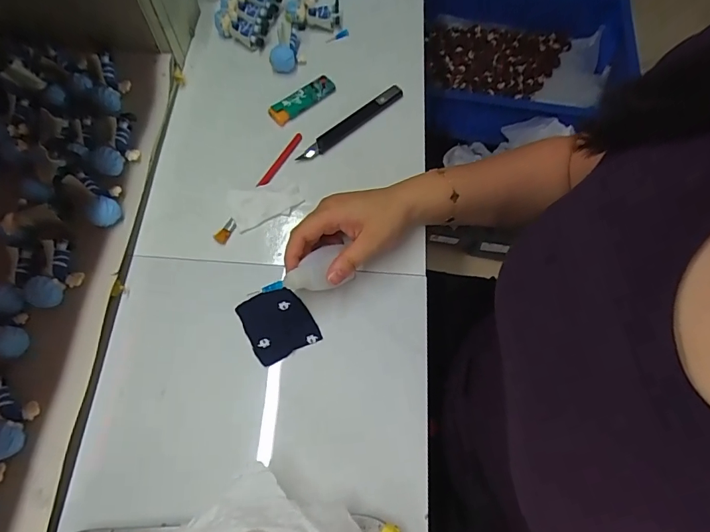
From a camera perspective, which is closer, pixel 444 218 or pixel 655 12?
pixel 444 218

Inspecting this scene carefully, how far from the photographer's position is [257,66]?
48.1cm

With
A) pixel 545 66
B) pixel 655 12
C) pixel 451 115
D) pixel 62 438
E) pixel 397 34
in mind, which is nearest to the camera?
pixel 62 438

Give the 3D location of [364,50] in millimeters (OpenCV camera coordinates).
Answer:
(13, -282, 565)

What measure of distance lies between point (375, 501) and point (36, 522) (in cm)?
24.0

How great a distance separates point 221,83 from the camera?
511 mm

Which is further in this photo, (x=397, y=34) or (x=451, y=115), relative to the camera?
(x=451, y=115)

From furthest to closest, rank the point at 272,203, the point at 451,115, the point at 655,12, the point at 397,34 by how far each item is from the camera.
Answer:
the point at 655,12 > the point at 451,115 > the point at 397,34 > the point at 272,203

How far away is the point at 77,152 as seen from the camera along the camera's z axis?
1.285 ft

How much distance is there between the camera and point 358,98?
0.648 m

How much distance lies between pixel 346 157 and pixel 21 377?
0.358m

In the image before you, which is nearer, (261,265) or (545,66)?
(261,265)

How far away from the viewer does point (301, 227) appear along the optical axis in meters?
0.358

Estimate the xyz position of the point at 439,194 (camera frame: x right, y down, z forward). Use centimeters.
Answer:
(7.5, -6.3, 38.3)

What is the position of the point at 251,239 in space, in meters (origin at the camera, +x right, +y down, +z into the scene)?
(-0.099, -0.025, 0.415)

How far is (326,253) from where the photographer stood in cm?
37.3

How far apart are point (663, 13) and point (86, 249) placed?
1.467m

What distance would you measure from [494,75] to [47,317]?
1.018m

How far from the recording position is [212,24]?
0.496 m

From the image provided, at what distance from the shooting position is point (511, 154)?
1.377 ft

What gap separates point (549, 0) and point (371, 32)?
774 mm

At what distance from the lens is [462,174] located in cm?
39.6

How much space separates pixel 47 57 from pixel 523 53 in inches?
38.66
